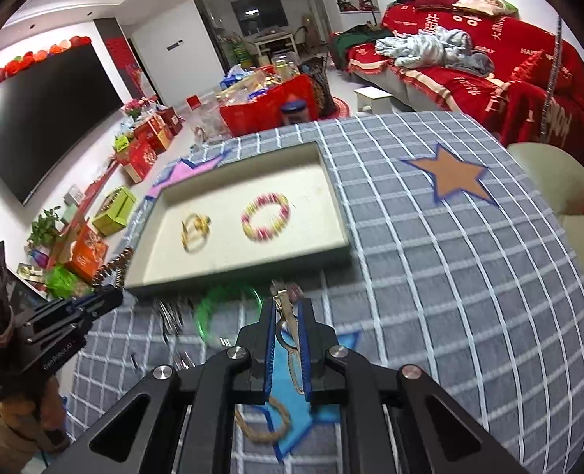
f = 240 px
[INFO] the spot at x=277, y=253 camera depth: 10.5 in
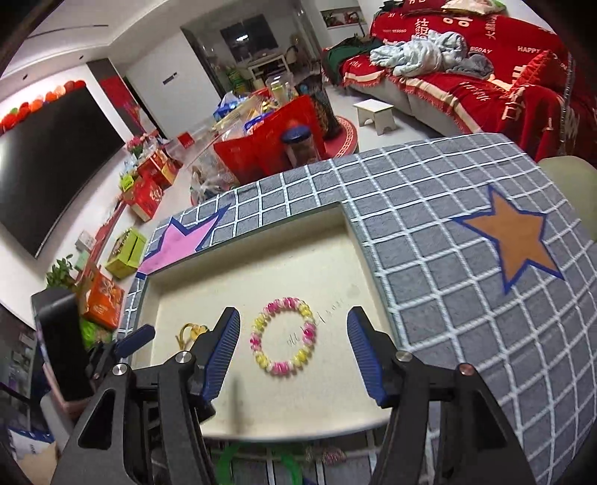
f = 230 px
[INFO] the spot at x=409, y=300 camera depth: 7.2 in
